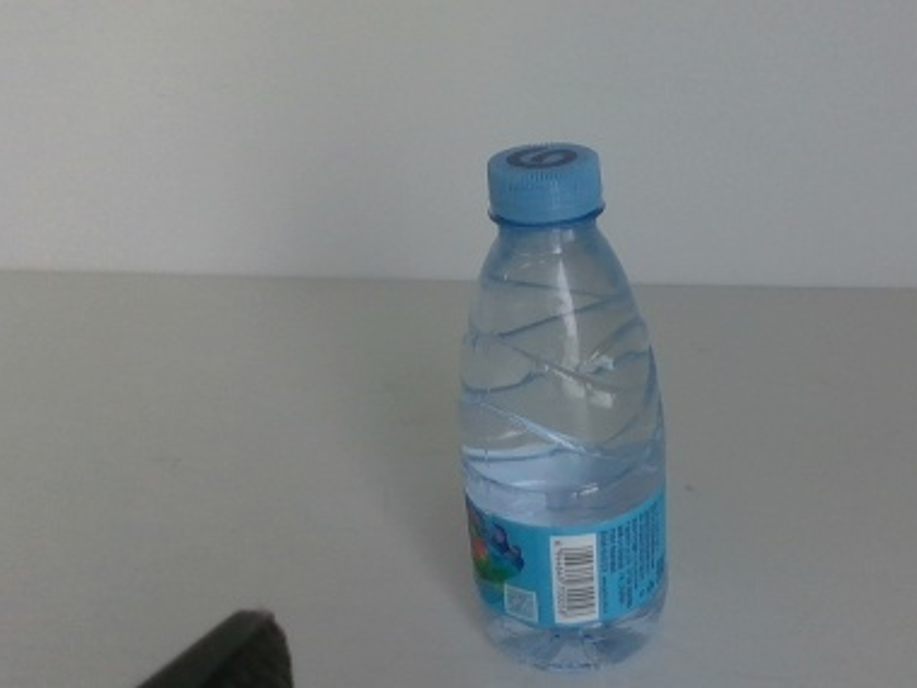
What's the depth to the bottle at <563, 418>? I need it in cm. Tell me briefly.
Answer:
Along the camera's viewing axis, the bottle at <563, 418> is 31.8 cm out.
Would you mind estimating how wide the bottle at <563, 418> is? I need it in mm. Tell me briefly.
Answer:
The estimated width of the bottle at <563, 418> is 61 mm.
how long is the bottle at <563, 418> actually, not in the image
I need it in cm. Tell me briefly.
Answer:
Taking its longest dimension, the bottle at <563, 418> measures about 16.5 cm.
